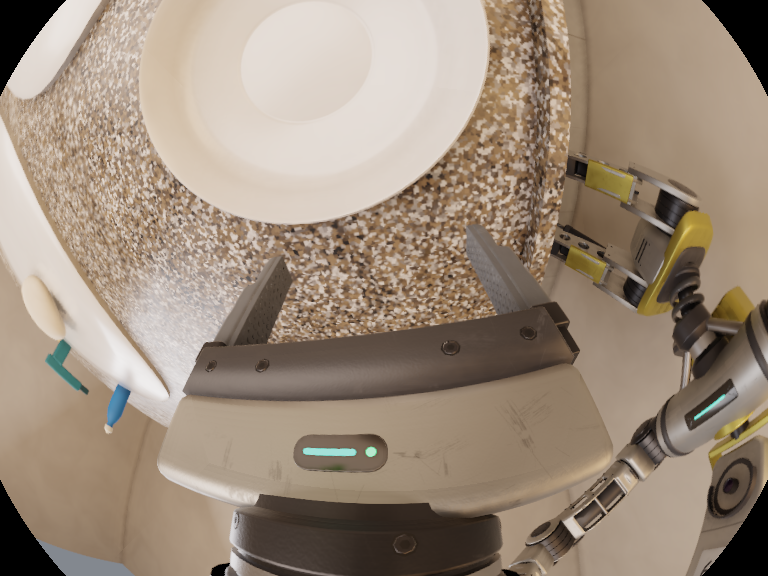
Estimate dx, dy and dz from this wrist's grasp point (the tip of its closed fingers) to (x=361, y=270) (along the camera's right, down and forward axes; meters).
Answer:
(-0.016, 0.003, 0.101)

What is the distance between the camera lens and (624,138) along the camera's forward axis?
56.7cm

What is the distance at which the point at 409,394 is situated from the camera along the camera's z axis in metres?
0.053

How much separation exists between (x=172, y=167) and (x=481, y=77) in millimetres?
201

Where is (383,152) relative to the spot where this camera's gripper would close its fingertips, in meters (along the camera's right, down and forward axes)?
(0.006, -0.070, 0.006)

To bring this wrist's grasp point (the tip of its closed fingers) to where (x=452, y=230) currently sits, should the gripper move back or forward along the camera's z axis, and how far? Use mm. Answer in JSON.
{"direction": "forward", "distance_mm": 71}

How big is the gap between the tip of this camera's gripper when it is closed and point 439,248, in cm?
10.4

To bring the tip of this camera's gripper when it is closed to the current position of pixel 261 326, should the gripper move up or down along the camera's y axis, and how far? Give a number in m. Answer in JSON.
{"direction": "down", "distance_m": 0.039}

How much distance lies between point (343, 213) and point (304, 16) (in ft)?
0.483

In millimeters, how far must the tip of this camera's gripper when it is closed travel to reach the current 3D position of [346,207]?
36

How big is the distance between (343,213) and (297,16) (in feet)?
0.489

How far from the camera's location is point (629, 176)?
1.086 feet

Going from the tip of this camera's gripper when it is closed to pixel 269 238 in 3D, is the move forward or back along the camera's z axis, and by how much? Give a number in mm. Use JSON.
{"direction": "forward", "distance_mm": 72}

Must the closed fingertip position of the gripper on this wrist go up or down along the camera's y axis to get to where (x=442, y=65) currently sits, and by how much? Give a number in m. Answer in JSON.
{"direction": "up", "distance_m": 0.117}

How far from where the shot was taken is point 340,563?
0.067 feet

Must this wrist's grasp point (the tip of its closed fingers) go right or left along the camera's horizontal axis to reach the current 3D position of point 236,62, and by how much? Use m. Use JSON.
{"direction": "left", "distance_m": 0.098}

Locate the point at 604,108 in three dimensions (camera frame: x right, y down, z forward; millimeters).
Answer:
(915, -745, 602)

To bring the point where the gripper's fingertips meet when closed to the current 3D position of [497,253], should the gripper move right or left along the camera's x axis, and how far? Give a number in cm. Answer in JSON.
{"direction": "right", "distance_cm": 5.8}

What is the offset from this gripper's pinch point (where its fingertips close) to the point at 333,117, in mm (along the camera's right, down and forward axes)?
(-29, -97, -2)

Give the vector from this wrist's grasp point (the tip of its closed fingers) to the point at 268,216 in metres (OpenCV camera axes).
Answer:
(-0.071, -0.028, 0.006)
